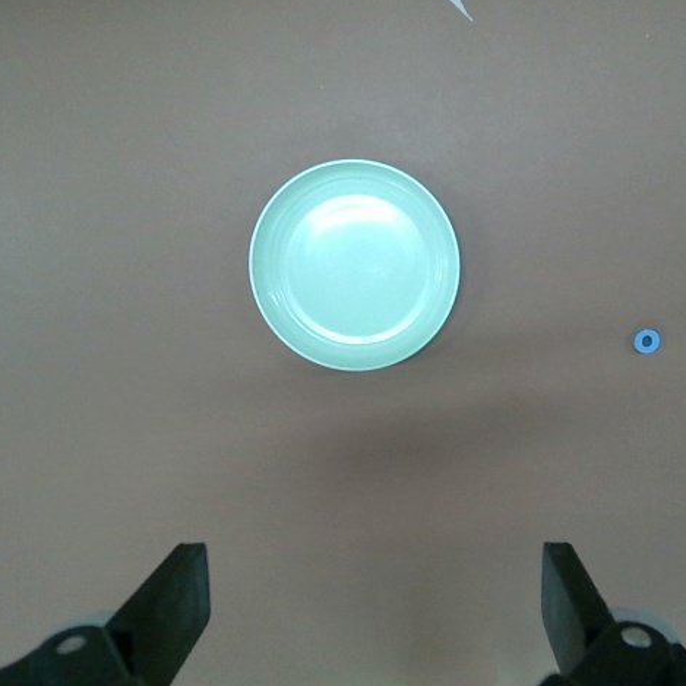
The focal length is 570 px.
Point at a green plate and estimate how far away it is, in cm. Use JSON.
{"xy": [354, 255], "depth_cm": 54.7}
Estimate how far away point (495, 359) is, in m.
0.572
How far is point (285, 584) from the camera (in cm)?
61.7
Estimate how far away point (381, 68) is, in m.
0.522
